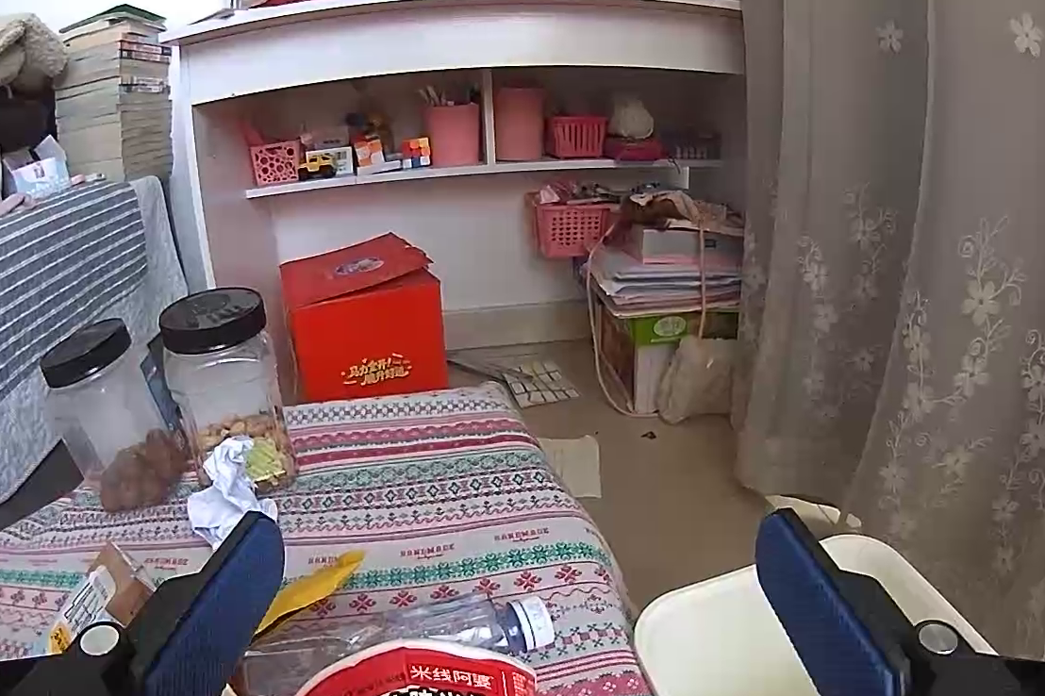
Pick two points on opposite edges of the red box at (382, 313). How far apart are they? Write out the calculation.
Physical size ≈ 25.4 cm
Opposite edges: (289, 323), (440, 308)
Size in pixels = √((440 − 289)² + (323 − 308)²) = 152 px
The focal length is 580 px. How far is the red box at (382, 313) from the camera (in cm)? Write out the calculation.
Depth = focal length × physical size ÷ size in pixels = 580 × 25.4 ÷ 152 = 96.9 cm
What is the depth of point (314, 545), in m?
0.411
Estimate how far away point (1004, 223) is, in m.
0.368
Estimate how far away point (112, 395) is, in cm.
39.6
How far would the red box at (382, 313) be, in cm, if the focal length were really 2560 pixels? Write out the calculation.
Depth = focal length × physical size ÷ size in pixels = 2560 × 25.4 ÷ 152 = 427.8 cm
